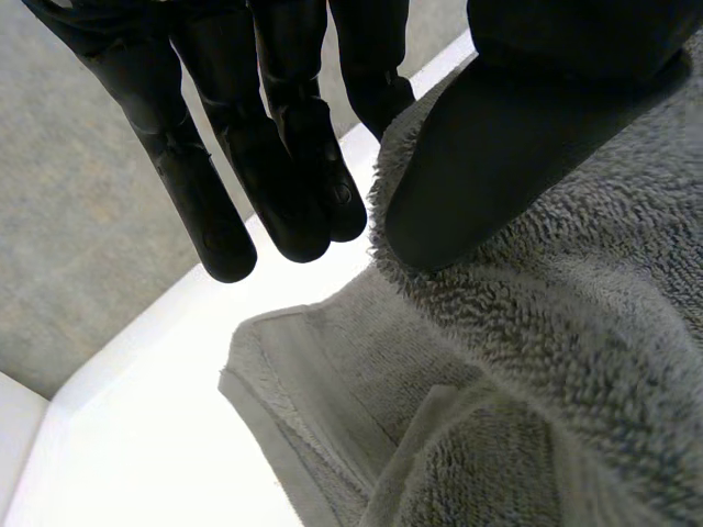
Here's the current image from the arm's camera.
**Question:** How far does point <56, 85> lie from the point of view of this shot?
**Answer:** 555 mm.

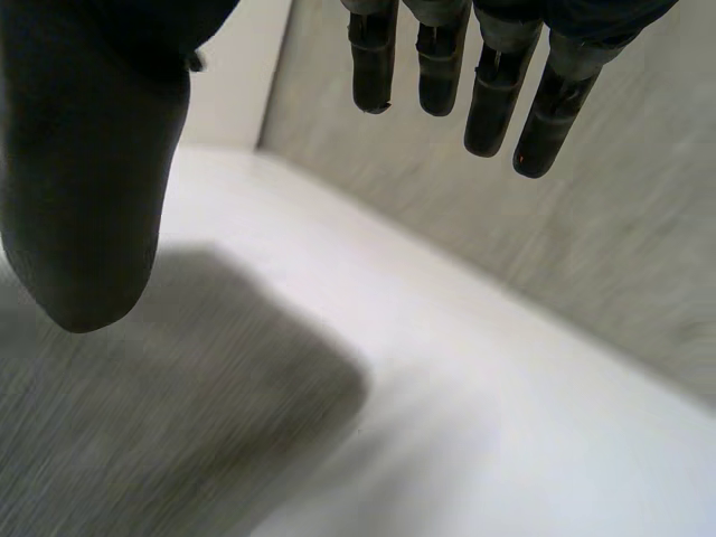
**Question:** How far does point <411, 237> lie from the point of view of this shot?
**Answer:** 711 mm.

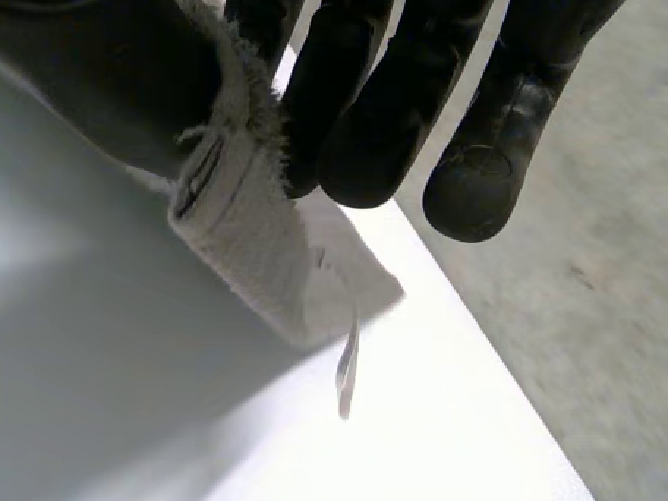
**Question:** How far does point <646, 54> lie from the point of view of this shot?
**Answer:** 515 mm.

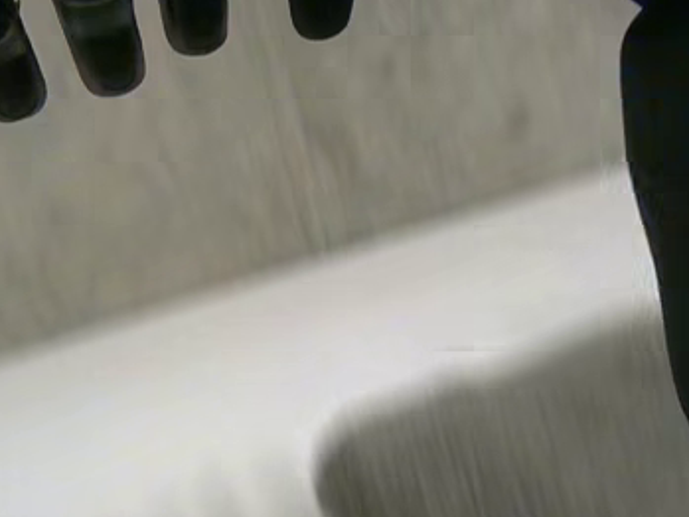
**Question:** How far does point <253, 354> lie from the point of view of this shot?
**Answer:** 539 mm.

